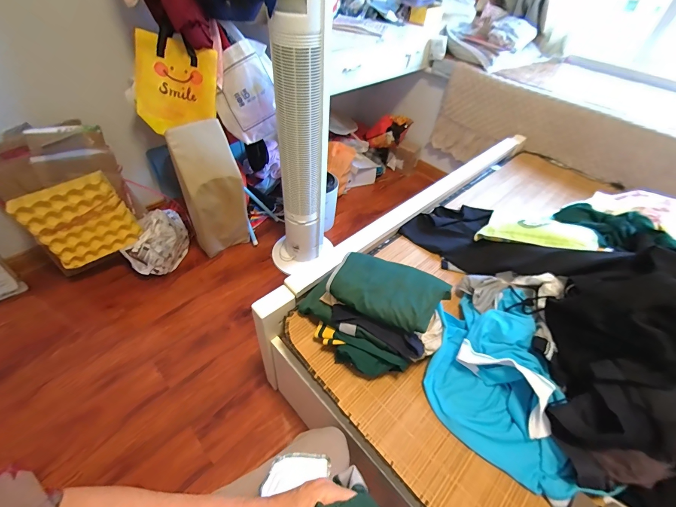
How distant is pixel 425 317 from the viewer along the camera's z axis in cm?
62.7

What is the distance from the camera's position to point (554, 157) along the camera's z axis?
141.6 centimetres

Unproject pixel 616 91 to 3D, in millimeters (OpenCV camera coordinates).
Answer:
(1201, -696, 1333)

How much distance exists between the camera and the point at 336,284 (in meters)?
0.68

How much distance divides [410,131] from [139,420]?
5.824 feet

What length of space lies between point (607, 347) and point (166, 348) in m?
1.35

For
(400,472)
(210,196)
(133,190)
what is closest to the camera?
(400,472)

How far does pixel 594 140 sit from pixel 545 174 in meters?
0.22

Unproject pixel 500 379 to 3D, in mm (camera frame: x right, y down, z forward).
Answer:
(361, 279, 688)

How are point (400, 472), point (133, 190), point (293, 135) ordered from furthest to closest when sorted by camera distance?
point (133, 190) → point (293, 135) → point (400, 472)

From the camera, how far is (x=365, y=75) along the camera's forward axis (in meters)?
1.31

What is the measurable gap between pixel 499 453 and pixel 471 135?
1.41m

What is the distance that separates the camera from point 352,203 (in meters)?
1.87

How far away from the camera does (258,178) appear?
1.55 metres

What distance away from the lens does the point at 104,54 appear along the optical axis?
3.047 feet

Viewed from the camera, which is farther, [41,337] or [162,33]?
[41,337]

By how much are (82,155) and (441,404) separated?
1.33 meters

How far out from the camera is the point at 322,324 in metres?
0.72

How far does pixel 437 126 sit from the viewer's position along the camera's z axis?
5.442 feet

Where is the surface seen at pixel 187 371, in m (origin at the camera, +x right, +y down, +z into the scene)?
(-0.556, 0.436, 1.141)

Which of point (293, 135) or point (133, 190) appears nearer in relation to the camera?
point (293, 135)

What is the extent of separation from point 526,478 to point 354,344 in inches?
15.98

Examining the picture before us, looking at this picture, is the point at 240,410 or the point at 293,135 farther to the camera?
the point at 240,410
